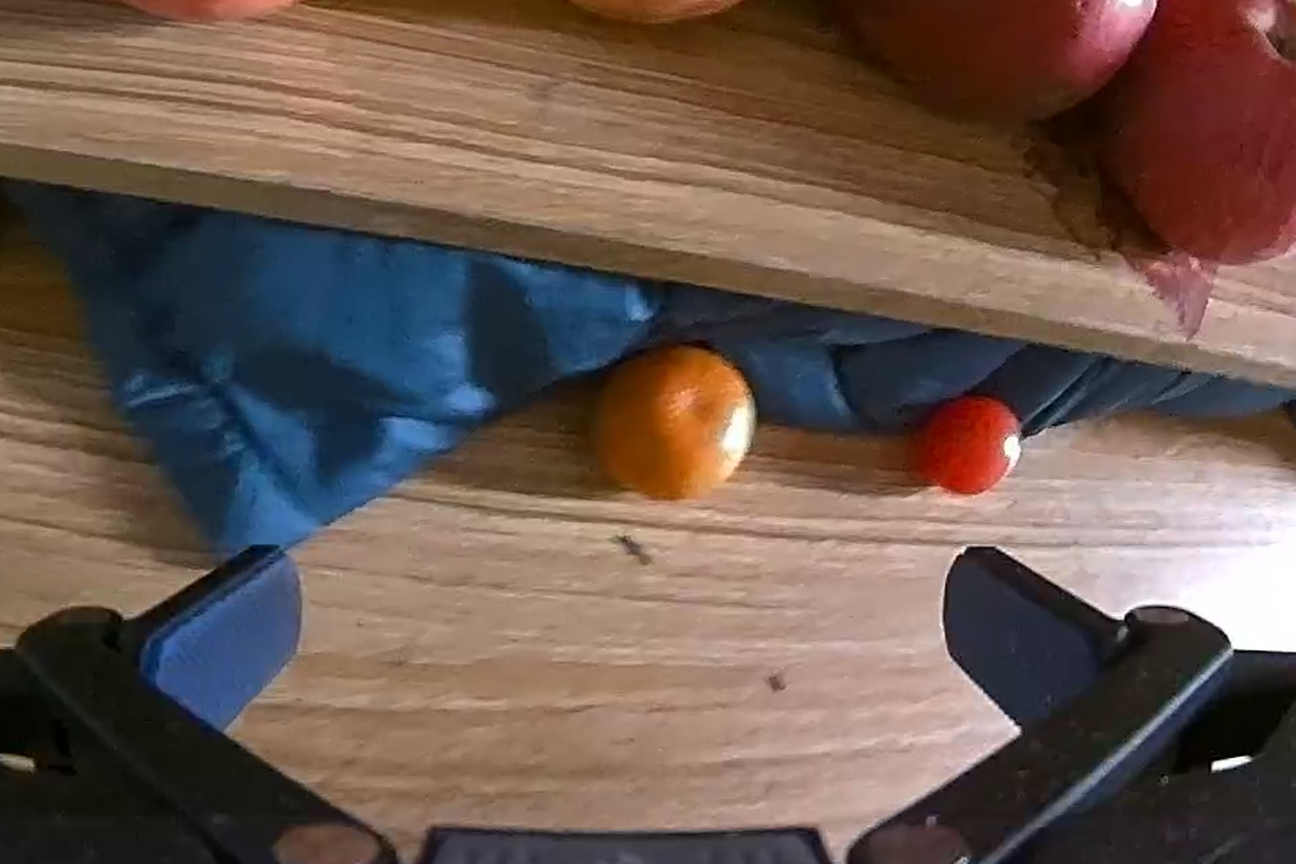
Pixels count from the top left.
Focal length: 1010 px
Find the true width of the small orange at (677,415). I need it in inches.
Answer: approx. 1.3 inches
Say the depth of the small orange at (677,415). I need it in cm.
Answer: approx. 20.2 centimeters
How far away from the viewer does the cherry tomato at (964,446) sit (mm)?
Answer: approx. 231 millimeters
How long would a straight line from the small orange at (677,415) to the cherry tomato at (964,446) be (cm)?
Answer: approx. 7.8 centimeters
